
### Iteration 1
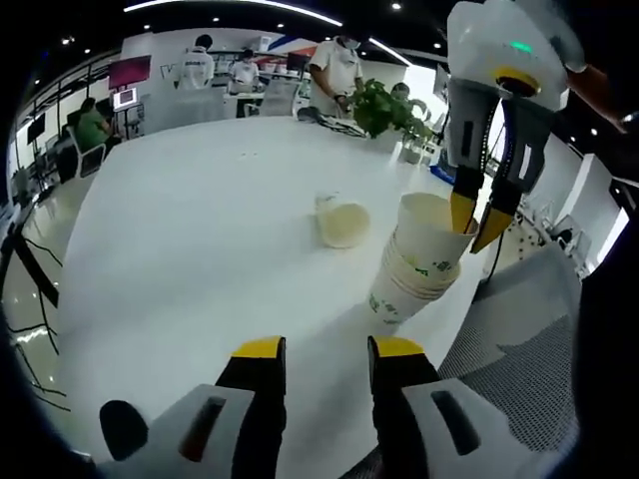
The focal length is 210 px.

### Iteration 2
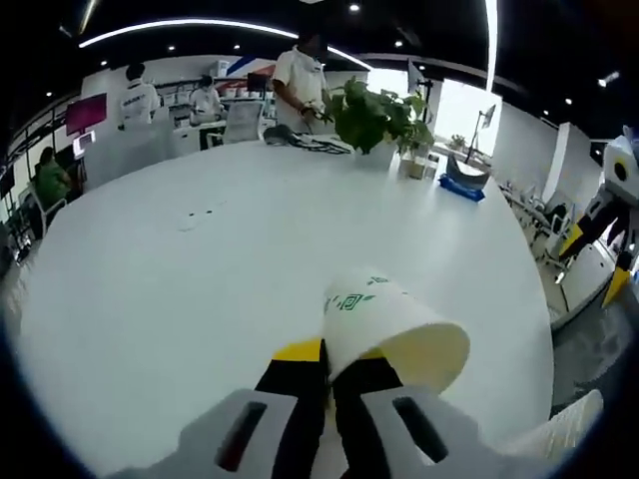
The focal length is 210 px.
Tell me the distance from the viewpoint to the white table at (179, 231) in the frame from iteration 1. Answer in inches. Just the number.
11
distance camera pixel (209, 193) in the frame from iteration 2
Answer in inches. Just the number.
16

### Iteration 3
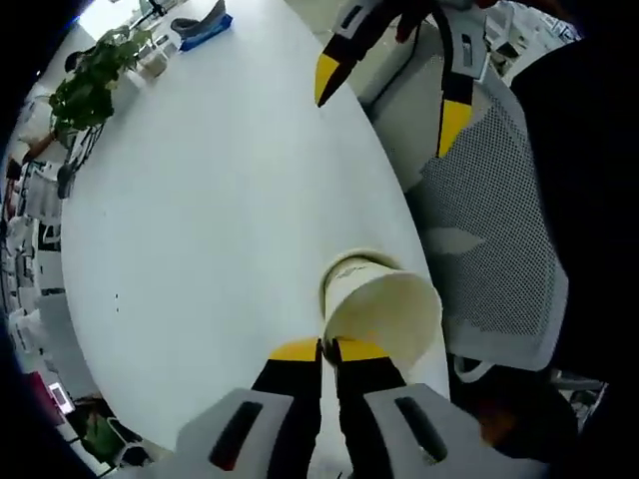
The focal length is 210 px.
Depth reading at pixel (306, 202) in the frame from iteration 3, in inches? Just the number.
11
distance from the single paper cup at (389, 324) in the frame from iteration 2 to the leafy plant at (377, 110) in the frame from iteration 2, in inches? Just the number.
24

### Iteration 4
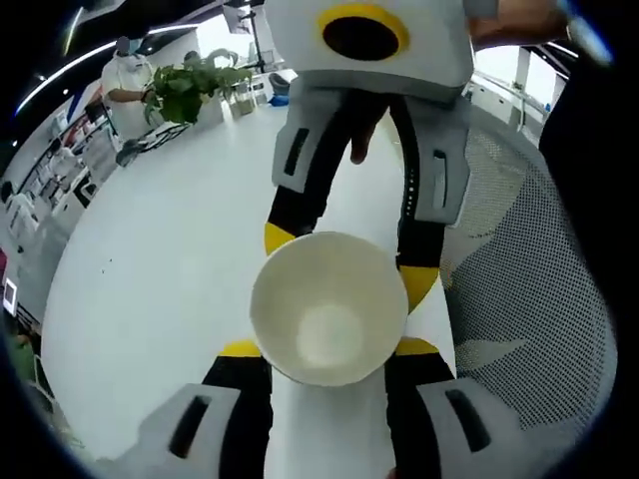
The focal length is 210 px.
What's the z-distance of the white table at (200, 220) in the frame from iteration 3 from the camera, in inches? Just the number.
11
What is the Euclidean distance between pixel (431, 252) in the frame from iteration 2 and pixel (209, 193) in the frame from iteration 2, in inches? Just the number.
17
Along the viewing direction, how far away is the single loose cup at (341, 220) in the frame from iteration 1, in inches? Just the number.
11
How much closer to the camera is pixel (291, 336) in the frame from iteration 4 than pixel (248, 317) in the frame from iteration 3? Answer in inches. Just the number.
7
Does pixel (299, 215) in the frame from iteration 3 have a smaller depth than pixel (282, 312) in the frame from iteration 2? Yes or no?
No.
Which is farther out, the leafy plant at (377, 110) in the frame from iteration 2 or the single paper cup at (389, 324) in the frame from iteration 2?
leafy plant
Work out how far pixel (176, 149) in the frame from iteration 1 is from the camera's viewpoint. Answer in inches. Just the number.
20
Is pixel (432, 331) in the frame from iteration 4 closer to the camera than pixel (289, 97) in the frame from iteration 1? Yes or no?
Yes.
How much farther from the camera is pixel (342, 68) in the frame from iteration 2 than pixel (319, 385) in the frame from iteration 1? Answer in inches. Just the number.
178
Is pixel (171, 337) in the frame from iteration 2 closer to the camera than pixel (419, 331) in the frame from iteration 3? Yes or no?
No.
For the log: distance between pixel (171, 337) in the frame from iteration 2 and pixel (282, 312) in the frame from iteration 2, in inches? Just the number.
5
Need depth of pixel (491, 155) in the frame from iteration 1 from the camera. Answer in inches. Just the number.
83
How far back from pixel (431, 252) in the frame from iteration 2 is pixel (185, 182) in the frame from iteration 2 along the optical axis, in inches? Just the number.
6
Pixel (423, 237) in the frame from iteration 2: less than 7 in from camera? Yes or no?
No.
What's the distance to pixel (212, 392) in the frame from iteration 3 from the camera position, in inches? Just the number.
10
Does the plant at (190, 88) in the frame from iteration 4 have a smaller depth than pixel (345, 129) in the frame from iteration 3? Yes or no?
No.
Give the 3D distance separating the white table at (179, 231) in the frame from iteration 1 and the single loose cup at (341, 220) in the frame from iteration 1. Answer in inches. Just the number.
10
